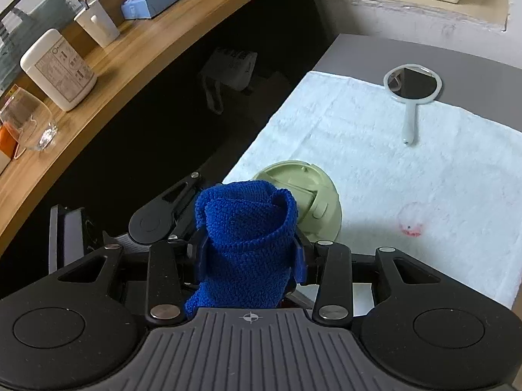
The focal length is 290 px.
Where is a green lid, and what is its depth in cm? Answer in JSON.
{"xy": [311, 189], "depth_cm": 22.0}
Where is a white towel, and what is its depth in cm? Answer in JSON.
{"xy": [445, 162], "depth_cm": 28.4}
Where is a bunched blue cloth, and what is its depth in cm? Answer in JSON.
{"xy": [246, 231], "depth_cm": 11.4}
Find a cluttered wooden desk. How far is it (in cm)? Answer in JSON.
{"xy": [139, 48], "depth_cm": 49.9}
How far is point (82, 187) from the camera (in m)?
0.928
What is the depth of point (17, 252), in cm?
70.2
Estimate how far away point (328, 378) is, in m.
0.039
